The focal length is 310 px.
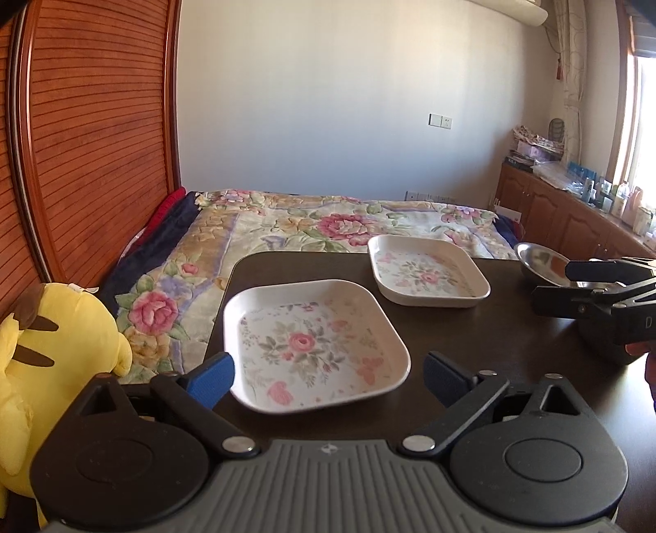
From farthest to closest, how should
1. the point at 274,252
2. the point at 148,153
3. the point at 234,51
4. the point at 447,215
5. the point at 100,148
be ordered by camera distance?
the point at 234,51 → the point at 447,215 → the point at 148,153 → the point at 100,148 → the point at 274,252

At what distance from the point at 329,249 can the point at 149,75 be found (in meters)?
0.88

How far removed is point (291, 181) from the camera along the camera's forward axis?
6.717 feet

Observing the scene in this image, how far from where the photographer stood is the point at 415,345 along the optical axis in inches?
11.31

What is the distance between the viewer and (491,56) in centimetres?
152.1

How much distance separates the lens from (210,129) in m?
1.79

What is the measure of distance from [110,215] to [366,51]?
1.81 m

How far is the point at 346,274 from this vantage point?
14.99 inches

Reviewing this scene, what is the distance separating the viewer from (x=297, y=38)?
1.49 metres

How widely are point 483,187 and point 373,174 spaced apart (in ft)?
2.96

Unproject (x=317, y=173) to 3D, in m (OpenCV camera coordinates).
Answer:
(-0.092, -0.776, 2.030)

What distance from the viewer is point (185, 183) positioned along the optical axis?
1.98 meters

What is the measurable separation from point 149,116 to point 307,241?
0.72 m

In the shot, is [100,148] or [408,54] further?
[408,54]

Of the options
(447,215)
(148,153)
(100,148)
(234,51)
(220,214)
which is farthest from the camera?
(234,51)

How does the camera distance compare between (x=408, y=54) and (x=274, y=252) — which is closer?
(x=274, y=252)

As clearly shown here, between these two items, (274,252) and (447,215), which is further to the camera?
(447,215)

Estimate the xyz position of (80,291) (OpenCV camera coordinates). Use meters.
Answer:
(-0.435, 0.011, 0.397)

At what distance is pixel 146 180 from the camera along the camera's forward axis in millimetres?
858

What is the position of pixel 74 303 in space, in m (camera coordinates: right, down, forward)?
(-0.429, 0.031, 0.375)

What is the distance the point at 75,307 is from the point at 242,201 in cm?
96.4

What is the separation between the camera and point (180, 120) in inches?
67.82

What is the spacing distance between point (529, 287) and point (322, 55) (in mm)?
1931
